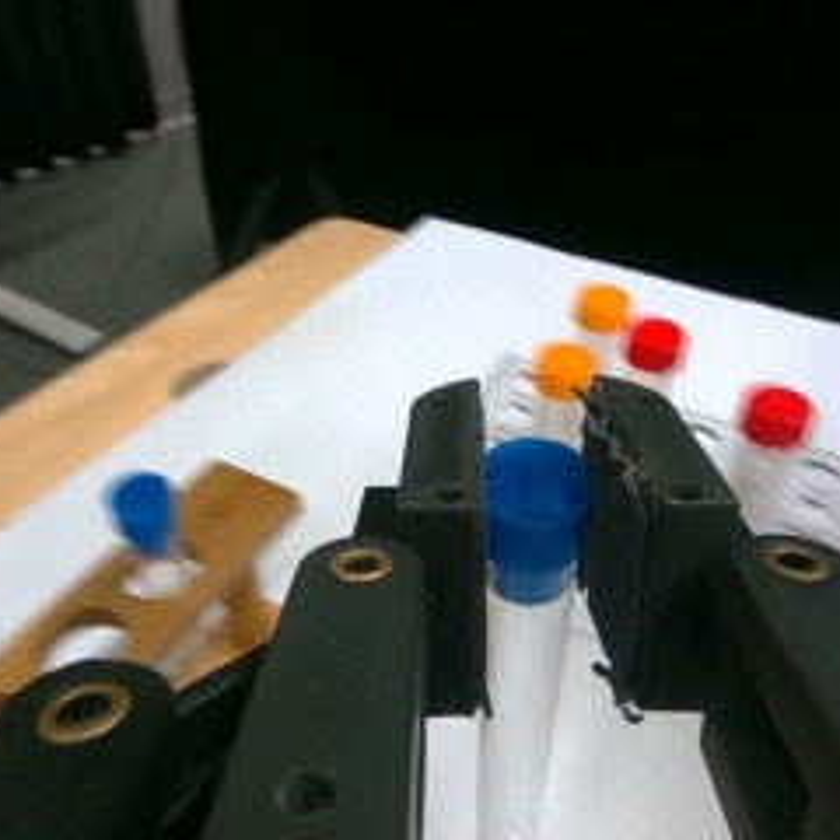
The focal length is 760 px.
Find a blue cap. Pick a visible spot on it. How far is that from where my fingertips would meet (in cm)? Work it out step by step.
Where the fingertips would meet: at (531, 464), depth ≈ 11.2 cm
Blue cap: at (145, 502), depth ≈ 19.3 cm
Forward = object depth - fingertip depth = 19.3 - 11.2 = 8.1 cm
Right of the fingertips ≈ -9.1 cm
Down from the fingertips ≈ 1.4 cm
Total distance = sqrt(forward^2 + right^2 + down^2) = sqrt(8.1^2 + (-9.1)^2 + 1.4^2) = 12.3 cm
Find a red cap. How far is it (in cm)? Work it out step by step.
Location: (778, 411)
Edges: (747, 407), (807, 427)
Size in pixels = sqrt((807 - 747)^2 + (427 - 407)^2) = 63 px
Physical size ≈ 1.8 cm
Distance = focal length * physical size / size in pixels = 760 * 1.8 / 63 = 21.7 cm
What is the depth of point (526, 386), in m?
0.331
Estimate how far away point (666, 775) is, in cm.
26.8
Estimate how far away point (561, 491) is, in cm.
9.2
